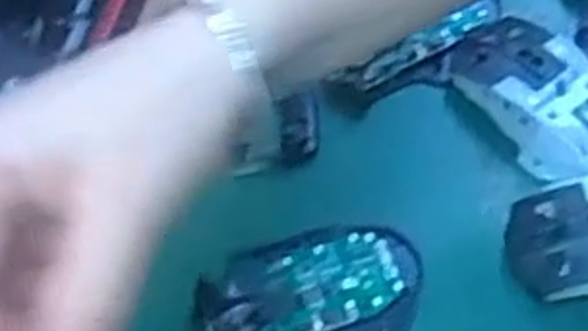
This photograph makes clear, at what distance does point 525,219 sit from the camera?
22.02 inches

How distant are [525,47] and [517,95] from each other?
2.8 centimetres

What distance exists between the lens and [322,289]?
555 millimetres

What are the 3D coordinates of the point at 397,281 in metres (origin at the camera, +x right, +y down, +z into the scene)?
(0.053, 0.059, 0.552)

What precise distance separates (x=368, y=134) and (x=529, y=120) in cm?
9.0

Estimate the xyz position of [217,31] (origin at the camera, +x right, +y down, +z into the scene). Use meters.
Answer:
(-0.023, -0.041, 0.330)

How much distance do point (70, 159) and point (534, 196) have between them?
0.318 meters

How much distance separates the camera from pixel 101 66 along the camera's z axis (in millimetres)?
318

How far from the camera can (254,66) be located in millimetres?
320

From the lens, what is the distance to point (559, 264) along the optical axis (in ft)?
1.746

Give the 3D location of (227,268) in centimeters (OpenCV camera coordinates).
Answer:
(-3.5, 5.4, 57.3)

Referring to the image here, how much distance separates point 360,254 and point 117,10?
17.5 cm

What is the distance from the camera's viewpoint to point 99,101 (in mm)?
313

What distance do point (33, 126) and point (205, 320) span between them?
270mm

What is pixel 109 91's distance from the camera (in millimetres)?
315

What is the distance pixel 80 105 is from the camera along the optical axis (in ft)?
1.021

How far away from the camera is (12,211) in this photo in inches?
11.89
